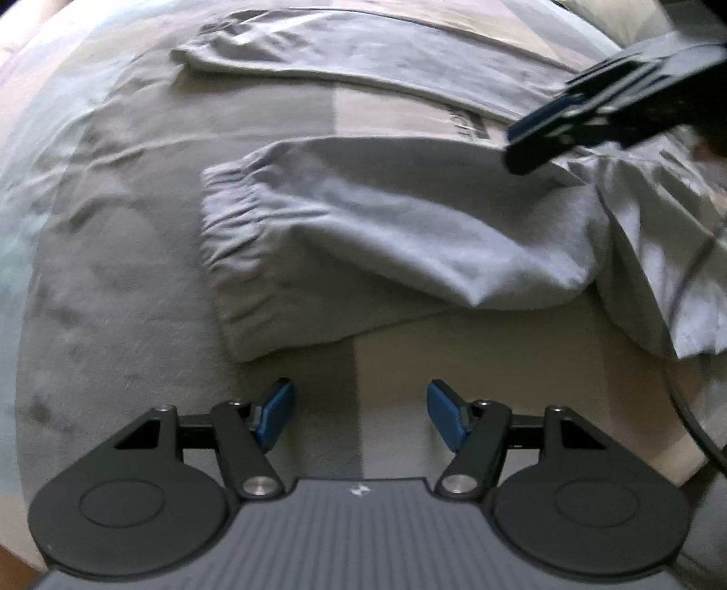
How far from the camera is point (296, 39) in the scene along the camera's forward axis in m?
0.262

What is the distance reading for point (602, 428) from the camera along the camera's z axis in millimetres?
172

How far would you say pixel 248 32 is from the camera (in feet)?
0.837

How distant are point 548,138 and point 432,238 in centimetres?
8.3

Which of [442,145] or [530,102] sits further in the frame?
[530,102]

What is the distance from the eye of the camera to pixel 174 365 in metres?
0.157

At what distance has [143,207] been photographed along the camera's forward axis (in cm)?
18.3

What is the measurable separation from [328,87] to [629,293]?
279 mm

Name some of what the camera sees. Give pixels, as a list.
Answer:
- dark cable (698, 434)

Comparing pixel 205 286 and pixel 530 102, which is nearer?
pixel 205 286

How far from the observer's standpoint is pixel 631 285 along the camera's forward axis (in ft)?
0.576

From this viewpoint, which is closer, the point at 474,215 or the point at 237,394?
the point at 237,394

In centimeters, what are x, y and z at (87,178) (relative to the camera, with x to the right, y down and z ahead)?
(-21.3, -10.0, 18.7)

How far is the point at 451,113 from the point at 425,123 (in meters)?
0.034

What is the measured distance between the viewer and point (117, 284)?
0.166m

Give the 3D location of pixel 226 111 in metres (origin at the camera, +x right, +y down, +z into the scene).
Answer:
(-0.103, -0.151, 0.217)

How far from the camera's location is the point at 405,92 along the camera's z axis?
0.246 m

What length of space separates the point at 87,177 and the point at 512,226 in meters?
0.309
